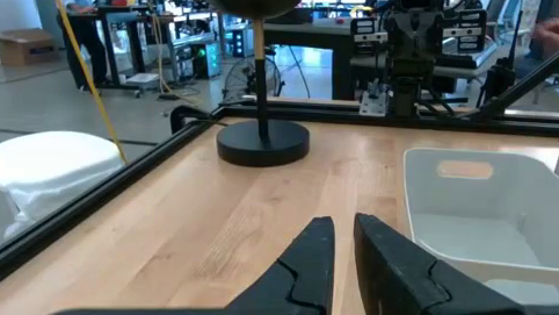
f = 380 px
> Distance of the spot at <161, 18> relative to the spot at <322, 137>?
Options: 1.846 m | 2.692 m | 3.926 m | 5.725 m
3.926 m
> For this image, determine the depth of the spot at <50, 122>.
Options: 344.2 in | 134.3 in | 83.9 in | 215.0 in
134.3 in
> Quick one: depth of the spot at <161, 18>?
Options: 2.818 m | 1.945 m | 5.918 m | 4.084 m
4.084 m
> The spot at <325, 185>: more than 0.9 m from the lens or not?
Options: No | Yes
No
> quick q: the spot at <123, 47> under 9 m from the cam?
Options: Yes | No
Yes
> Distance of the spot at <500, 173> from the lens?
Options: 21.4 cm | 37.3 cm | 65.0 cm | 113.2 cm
37.3 cm
